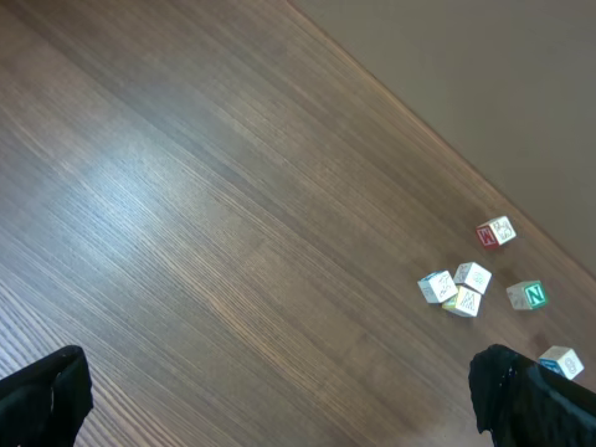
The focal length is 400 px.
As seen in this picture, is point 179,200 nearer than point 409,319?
Yes

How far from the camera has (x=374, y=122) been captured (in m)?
0.559

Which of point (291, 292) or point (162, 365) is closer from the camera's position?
point (162, 365)

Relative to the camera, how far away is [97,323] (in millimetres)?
424

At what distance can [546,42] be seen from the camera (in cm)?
42.0

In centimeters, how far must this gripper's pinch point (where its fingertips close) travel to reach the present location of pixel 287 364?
38.7

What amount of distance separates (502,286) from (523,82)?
10.26 inches

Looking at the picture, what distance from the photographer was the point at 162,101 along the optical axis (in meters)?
0.497

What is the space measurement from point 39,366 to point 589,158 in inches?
22.42

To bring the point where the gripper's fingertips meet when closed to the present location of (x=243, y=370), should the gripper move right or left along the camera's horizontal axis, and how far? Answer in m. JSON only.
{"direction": "left", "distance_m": 0.057}

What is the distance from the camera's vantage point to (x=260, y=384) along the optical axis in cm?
44.9

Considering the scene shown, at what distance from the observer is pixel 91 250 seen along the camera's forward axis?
1.441 feet

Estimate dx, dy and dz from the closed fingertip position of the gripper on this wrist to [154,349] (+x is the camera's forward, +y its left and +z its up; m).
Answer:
(0.336, 0.152, -0.103)

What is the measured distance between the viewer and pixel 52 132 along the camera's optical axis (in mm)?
458

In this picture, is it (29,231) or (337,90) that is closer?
(29,231)

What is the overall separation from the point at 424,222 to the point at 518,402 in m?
0.477

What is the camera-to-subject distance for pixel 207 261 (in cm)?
46.6

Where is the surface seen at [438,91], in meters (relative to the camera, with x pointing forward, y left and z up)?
(0.536, -0.186, 0.175)

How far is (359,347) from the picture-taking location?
0.484m

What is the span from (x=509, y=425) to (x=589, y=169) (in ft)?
1.686

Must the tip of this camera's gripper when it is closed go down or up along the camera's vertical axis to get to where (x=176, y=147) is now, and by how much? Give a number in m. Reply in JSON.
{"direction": "up", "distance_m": 0.127}

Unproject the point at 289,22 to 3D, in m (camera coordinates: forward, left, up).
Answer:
(0.565, 0.012, 0.282)

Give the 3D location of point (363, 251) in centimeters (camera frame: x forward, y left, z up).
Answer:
(51.3, -8.2, -3.5)

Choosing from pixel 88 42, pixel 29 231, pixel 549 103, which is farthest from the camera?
pixel 88 42

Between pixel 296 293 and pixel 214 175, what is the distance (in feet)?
0.570

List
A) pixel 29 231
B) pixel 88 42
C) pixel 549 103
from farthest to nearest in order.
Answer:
pixel 88 42, pixel 549 103, pixel 29 231

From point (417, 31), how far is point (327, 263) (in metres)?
0.306
